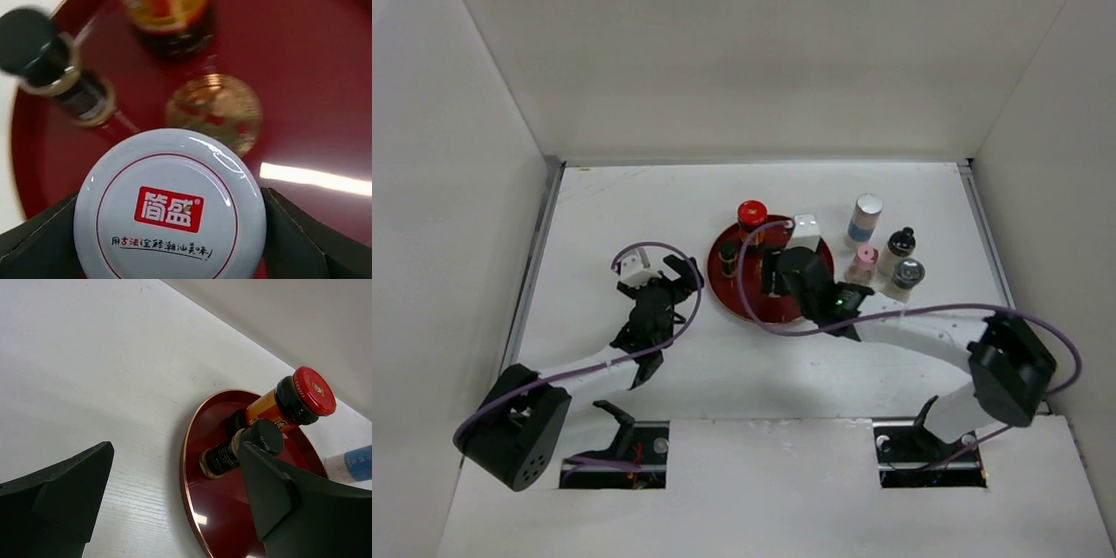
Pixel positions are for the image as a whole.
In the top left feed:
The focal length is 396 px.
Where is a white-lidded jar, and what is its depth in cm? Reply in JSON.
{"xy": [170, 240], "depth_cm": 11.7}
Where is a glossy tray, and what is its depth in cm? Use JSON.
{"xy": [346, 54], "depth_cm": 29.1}
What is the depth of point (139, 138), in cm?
12.5
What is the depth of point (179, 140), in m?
0.12
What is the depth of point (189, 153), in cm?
12.2
